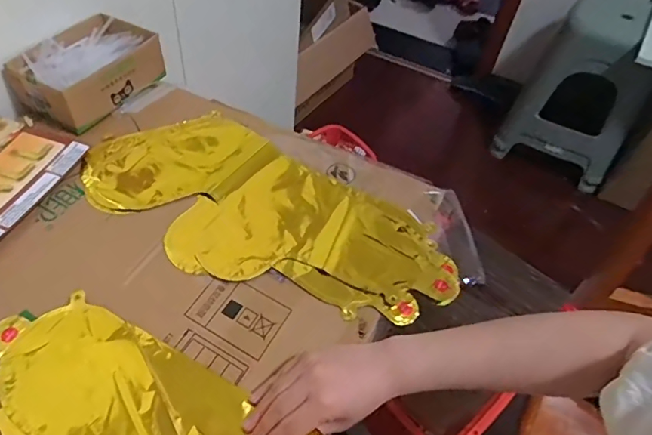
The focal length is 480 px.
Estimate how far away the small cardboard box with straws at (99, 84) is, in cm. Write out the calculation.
Edge pixels: (20, 111), (155, 32)
Physical size ≈ 22.7 cm
Apparent size = √((155 − 20)² + (111 − 32)²) = 156 px
Depth = focal length × physical size ÷ apparent size = 480 × 22.7 ÷ 156 = 69.8 cm
